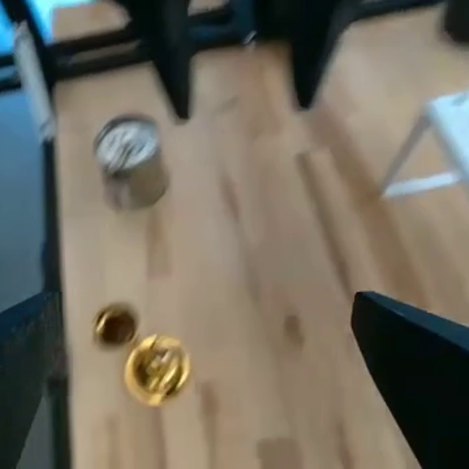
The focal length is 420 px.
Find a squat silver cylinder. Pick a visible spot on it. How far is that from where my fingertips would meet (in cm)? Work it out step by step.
Where the fingertips would meet: at (216, 307), depth ≈ 10.9 cm
Squat silver cylinder: at (128, 142), depth ≈ 48.7 cm
Forward = object depth - fingertip depth = 48.7 - 10.9 = 37.8 cm
Right of the fingertips ≈ -6.5 cm
Down from the fingertips ≈ -12.6 cm
Distance = sqrt(forward^2 + right^2 + down^2) = sqrt(37.8^2 + (-6.5)^2 + (-12.6)^2) = 40.4 cm
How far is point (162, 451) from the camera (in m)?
0.423
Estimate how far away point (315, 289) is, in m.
0.478
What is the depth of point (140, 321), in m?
0.485
